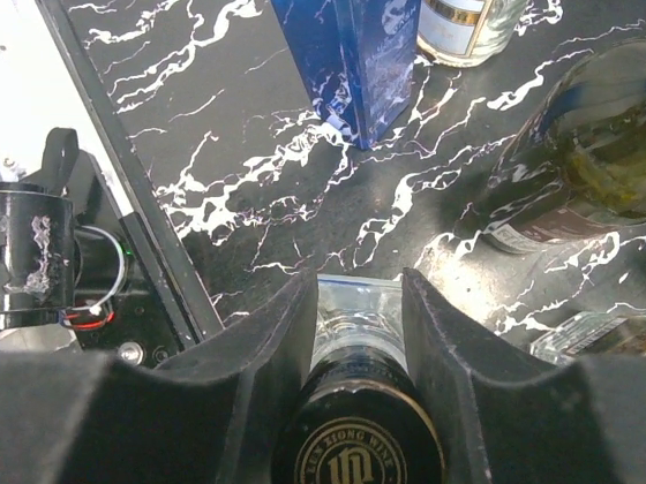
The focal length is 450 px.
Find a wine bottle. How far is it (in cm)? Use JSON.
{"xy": [625, 146], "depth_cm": 16.4}
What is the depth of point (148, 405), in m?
0.043
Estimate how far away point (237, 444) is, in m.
0.062
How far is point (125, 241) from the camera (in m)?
0.367
